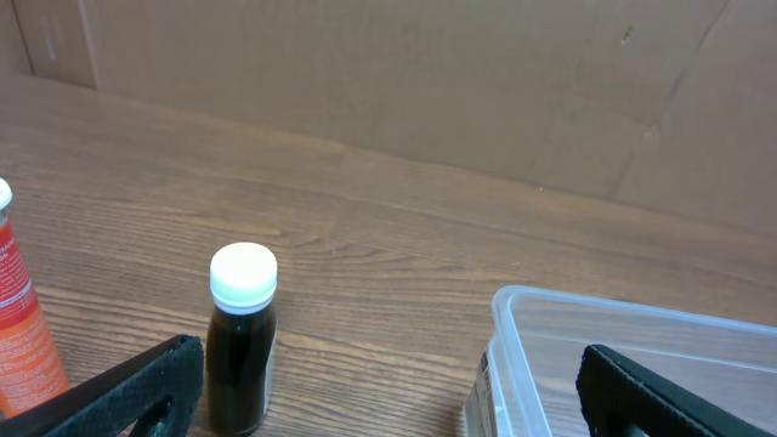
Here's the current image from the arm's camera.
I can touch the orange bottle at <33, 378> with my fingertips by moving 17.4 cm left, 8.2 cm down and 6.7 cm forward.
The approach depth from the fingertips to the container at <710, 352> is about 11.8 cm.
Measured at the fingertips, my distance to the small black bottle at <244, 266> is 10.9 cm.
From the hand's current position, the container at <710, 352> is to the right.
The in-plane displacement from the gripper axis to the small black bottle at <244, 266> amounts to 6.6 cm left and 2.7 cm down.
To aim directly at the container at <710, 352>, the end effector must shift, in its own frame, down.
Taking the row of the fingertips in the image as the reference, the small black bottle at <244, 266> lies above it.
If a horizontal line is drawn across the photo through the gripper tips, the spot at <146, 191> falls above it.
